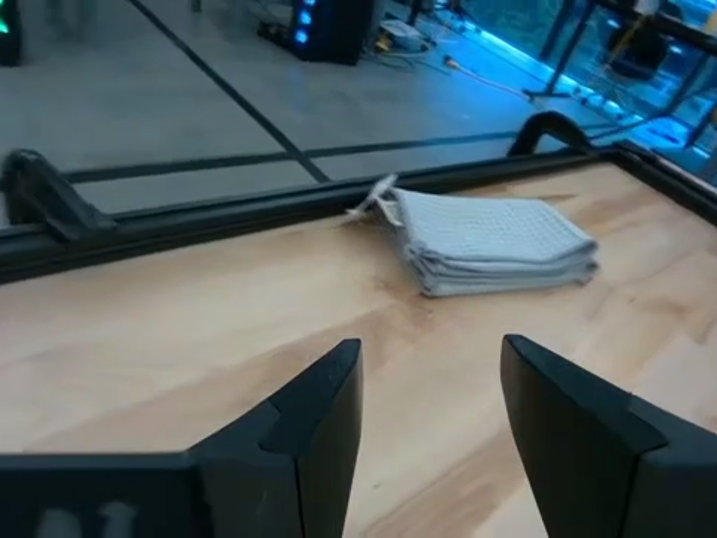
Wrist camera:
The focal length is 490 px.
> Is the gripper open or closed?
Open
> What is the depth separation between the grey folded block at 492,244 and pixel 655,203, the farther of the two? No need to be exact.
23 centimetres
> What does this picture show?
A folded grey cloth with a textured weave lies on a wooden tabletop with a black edge, seen past two dark gripper fingers, with equipment and blue light in the background.
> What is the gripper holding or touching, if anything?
Nothing
